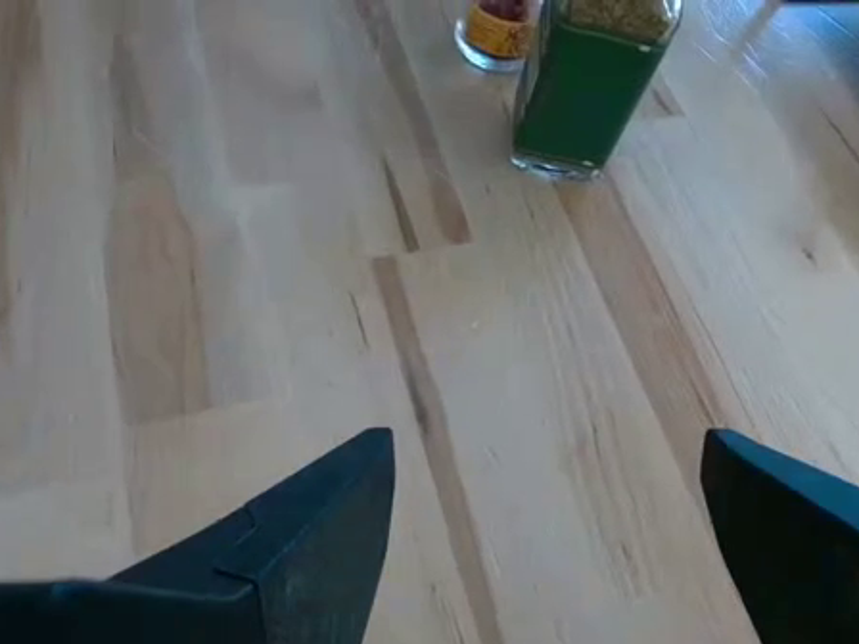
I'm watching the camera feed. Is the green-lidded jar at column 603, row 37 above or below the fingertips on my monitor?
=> above
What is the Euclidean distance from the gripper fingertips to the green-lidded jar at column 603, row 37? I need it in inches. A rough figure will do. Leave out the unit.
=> 7
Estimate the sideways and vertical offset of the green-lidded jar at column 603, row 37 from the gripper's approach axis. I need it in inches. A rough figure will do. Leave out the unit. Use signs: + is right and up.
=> (1, 3)
